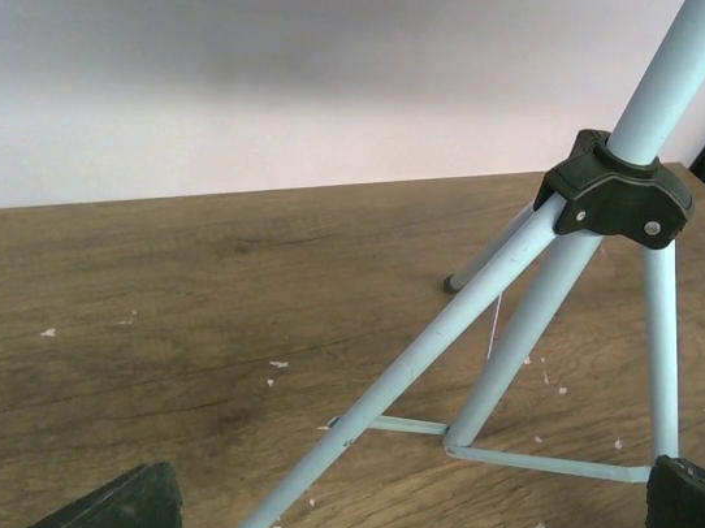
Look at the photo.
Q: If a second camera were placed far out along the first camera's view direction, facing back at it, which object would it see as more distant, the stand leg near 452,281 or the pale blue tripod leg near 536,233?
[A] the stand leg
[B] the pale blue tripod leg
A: B
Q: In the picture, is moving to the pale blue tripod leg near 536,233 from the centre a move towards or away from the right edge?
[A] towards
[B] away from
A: A
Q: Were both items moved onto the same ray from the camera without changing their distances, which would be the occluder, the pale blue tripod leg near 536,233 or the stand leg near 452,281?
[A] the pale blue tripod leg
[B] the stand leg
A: A
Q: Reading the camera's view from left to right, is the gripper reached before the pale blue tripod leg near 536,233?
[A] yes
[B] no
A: A
